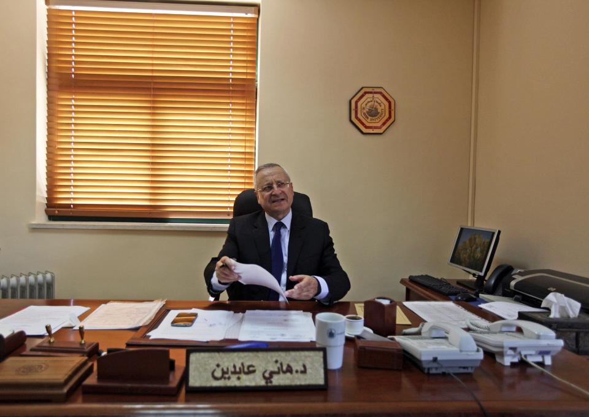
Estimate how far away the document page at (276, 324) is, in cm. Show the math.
Opposite edges: (239, 329), (315, 329)
Actual size across the line of sight ≈ 23.7 cm
Apparent size = 315 − 239 = 76 px
Focal length ≈ 370 px
Depth = focal length × actual size ÷ apparent size = 370 × 23.7 ÷ 76 = 115.4 cm
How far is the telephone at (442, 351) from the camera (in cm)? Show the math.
Opposite edges: (401, 348), (482, 350)
Actual size across the line of sight ≈ 18.9 cm
Apparent size = √((482 − 401)² + (350 − 348)²) = 81 px
Depth = focal length × actual size ÷ apparent size = 370 × 18.9 ÷ 81 = 86.3 cm
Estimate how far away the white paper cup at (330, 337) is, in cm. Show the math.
Opposite edges: (330, 312), (328, 369)
Actual size across the line of sight ≈ 13.6 cm
Apparent size = √((330 − 328)² + (369 − 312)²) = 57 px
Depth = focal length × actual size ÷ apparent size = 370 × 13.6 ÷ 57 = 88.3 cm
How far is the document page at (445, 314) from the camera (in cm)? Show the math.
Opposite edges: (404, 305), (486, 320)
Actual size across the line of sight ≈ 31.8 cm
Apparent size = √((486 − 404)² + (320 − 305)²) = 83 px
Depth = focal length × actual size ÷ apparent size = 370 × 31.8 ÷ 83 = 141.8 cm
